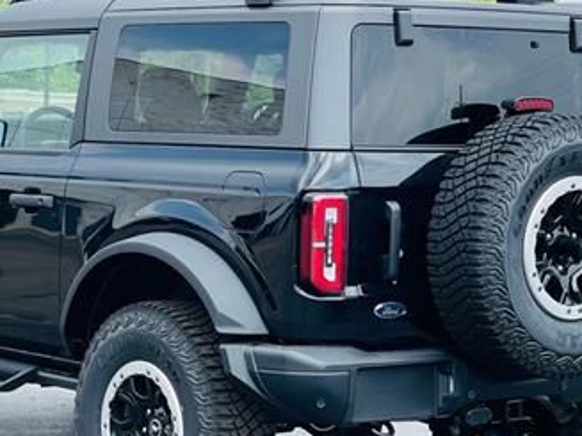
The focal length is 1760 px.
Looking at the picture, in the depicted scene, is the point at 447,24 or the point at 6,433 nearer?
the point at 447,24

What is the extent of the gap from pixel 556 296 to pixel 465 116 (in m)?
0.75

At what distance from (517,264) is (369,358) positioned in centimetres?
58

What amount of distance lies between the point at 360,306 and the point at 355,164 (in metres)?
0.48

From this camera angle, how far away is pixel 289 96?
609 cm

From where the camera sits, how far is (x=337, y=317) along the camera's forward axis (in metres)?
5.89

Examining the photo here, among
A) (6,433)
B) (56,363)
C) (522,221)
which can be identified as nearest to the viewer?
(522,221)

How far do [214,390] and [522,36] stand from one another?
1785mm

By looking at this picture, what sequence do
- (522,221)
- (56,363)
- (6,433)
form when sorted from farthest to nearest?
(6,433) → (56,363) → (522,221)

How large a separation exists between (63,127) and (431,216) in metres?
1.80

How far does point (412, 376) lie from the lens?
19.4ft

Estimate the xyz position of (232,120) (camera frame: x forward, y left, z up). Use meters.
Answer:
(6.33, 0.21, 0.35)

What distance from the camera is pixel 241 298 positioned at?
5.99 m

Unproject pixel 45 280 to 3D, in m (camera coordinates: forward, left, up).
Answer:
(6.89, 0.97, -0.24)

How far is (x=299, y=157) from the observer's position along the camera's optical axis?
596 cm

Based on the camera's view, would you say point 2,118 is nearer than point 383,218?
No

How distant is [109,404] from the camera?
6374 mm

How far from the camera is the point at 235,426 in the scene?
5.97 meters

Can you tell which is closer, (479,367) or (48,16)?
(479,367)

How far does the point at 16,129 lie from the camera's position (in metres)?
7.32

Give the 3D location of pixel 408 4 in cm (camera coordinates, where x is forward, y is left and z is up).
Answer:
(631, -42, 76)

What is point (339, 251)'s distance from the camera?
5.85m

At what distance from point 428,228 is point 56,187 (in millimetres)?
1630
